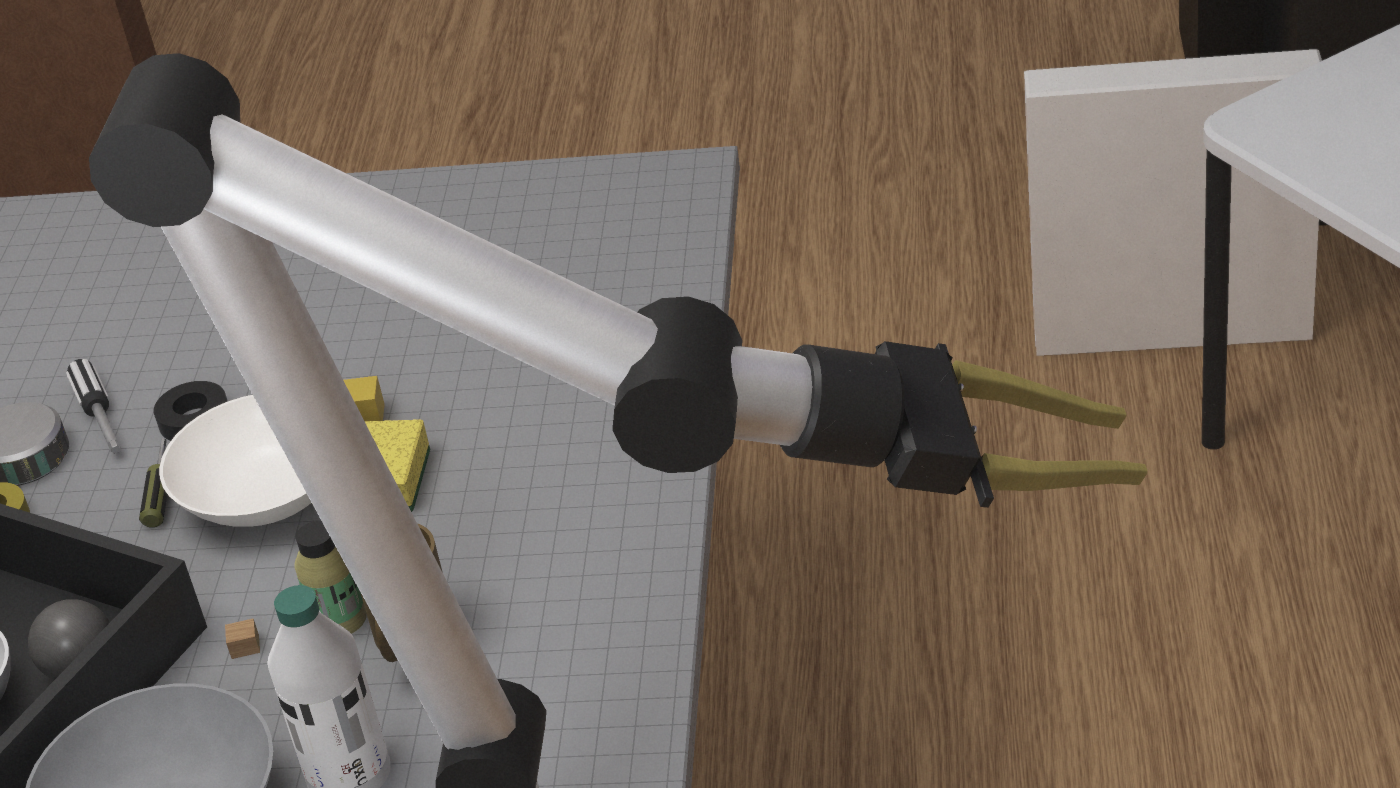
Q1. the camera and the bottle at pixel (328, 577) more than 1 metre apart?
A1. yes

Q2. How far apart, point to point, are the spot at pixel (1398, 274) and the bowl at pixel (232, 468)?
A2. Around 1.69 metres.

Q3. Is the spot at pixel (518, 695) nearer the camera than the bowl at pixel (232, 468), or is it the reverse?
A3. Going with the spot at pixel (518, 695).

Q4. The spot at pixel (1216, 215) vs the spot at pixel (1398, 274), which is nearer the lens?
A4. The spot at pixel (1216, 215), it seems.

Q5. Which is closer: the spot at pixel (818, 435), the spot at pixel (377, 52)?
A5. The spot at pixel (818, 435) is the nearer one.

Q6. I'm wondering how far the bottle at pixel (328, 577) is from the spot at pixel (311, 205).
A6. That's roughly 0.64 metres.

Q7. what is distance of the spot at pixel (733, 483) to the camera
A7. Depth: 2.94 metres.

